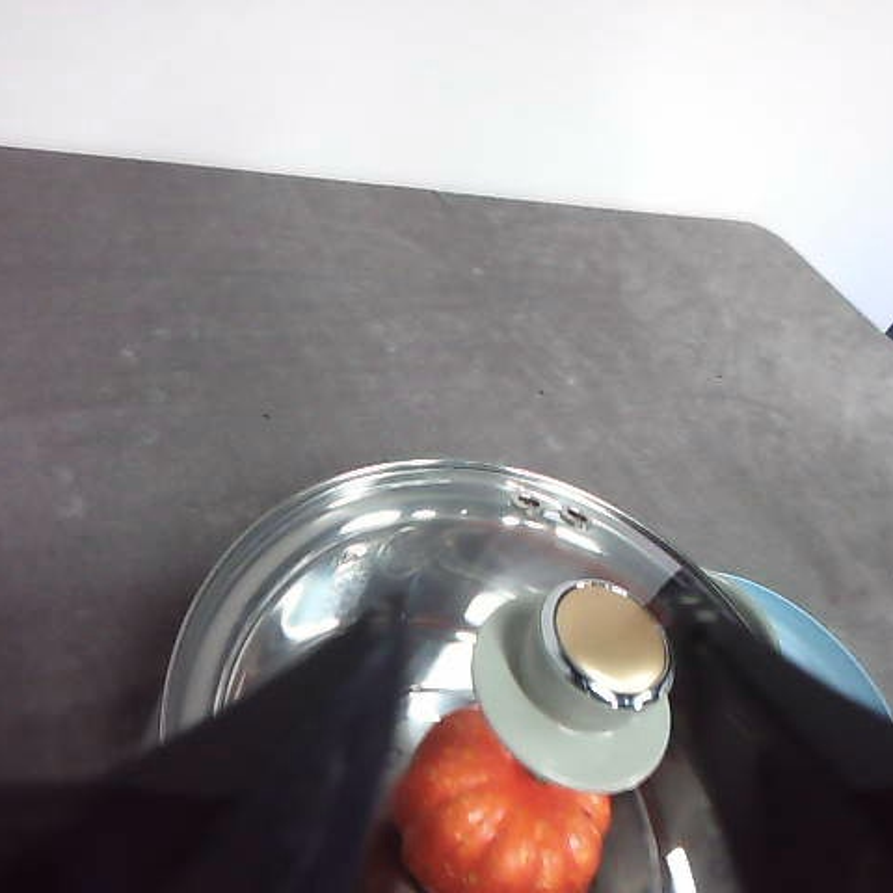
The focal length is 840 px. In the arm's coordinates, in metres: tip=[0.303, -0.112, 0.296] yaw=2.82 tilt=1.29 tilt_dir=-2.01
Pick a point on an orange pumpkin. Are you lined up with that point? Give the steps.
Orange pumpkin: pixel (493, 819)
Going straight down, the gripper lands: below the image
Offset right in the image: about 0.051 m
Offset up in the image: about 0.065 m
Image right, in the arm's axes = (cos(yaw), sin(yaw)) = (cos(2.82), sin(2.82)) = (-0.949, 0.316)
Image up, in the arm's axes = (-sin(yaw), cos(yaw)) = (-0.316, -0.949)
Move = offset right * image right + offset up * image up = 0.051 * (-0.949, 0.316) + 0.065 * (-0.316, -0.949) = (-0.069, -0.046) m
New position = tip + move = (0.303, -0.112) + (-0.069, -0.046) = (0.234, -0.158) m
Distance to move = sqrt((-0.069)^2 + (-0.046)^2) = 0.083 m
Lined up (within 0.02 m)? 0.083 >= 0.02, so no
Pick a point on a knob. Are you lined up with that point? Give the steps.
Knob: pixel (594, 670)
Going straight down, the gripper lands: below the image
Offset right in the image: about 0.052 m
Offset up in the image: about 0.066 m
Image right, in the arm's axes = (cos(yaw), sin(yaw)) = (cos(2.82), sin(2.82)) = (-0.949, 0.316)
Image up, in the arm's axes = (-sin(yaw), cos(yaw)) = (-0.316, -0.949)
Move = offset right * image right + offset up * image up = 0.052 * (-0.949, 0.316) + 0.066 * (-0.316, -0.949) = (-0.070, -0.046) m
New position = tip + move = (0.303, -0.112) + (-0.070, -0.046) = (0.233, -0.158) m
Distance to move = sqrt((-0.070)^2 + (-0.046)^2) = 0.084 m
Lined up (within 0.02 m)? 0.084 >= 0.02, so no
